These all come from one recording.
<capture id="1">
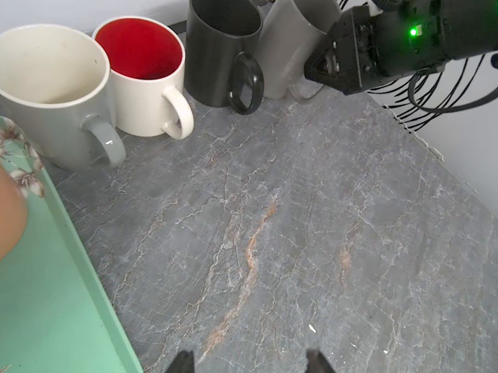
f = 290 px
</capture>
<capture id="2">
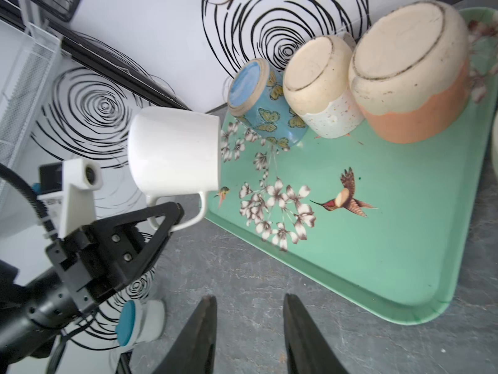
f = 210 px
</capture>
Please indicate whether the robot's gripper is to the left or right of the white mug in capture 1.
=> right
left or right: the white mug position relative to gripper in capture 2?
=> left
